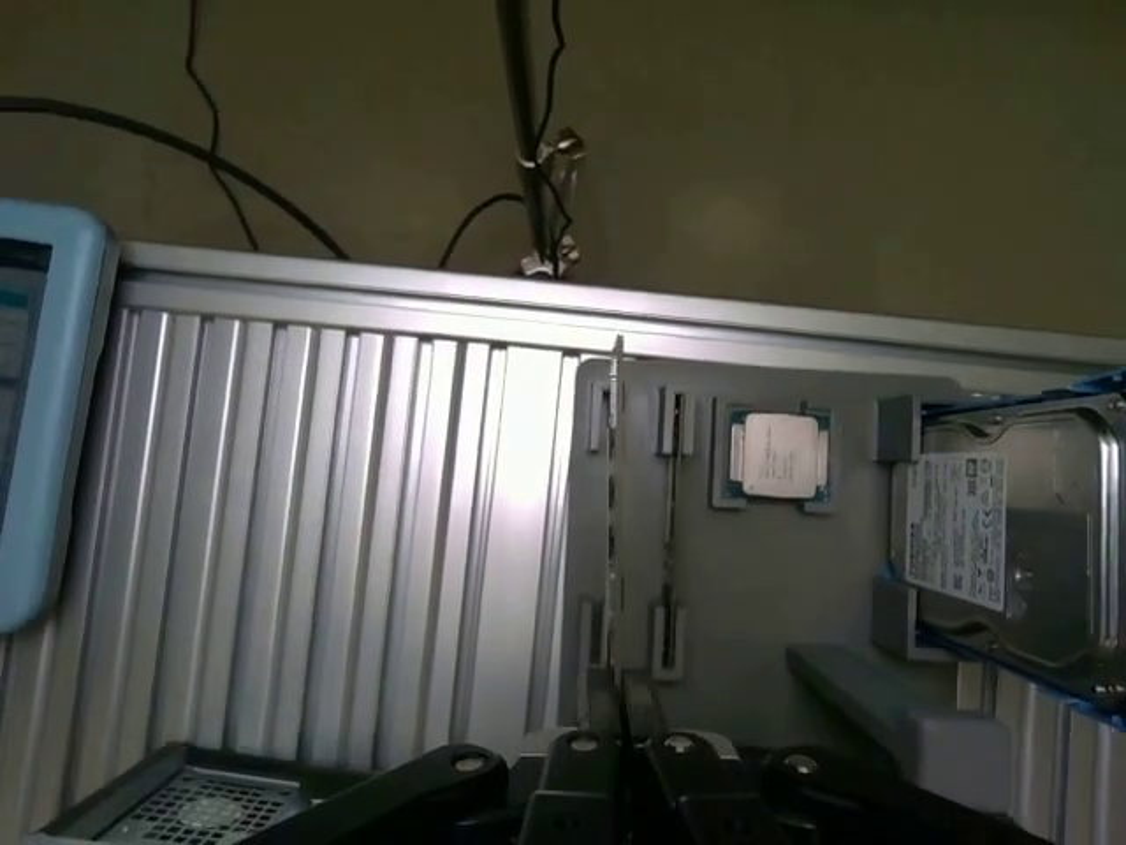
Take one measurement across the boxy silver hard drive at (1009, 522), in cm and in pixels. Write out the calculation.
True size ≈ 9.9 cm
Endpoints: (1009, 407), (1009, 666)
Size in pixels = 666 - 407 = 259 px
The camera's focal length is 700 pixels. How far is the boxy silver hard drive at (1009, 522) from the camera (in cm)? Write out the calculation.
Distance = focal length · true size / size in pixels = 700 · 9.9 / 259 = 26.8 cm
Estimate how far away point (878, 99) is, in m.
1.27
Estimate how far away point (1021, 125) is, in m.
1.27
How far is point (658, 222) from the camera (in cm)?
124.1
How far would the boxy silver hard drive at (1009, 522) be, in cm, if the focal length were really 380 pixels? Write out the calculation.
Distance = focal length · true size / size in pixels = 380 · 9.9 / 259 = 14.5 cm
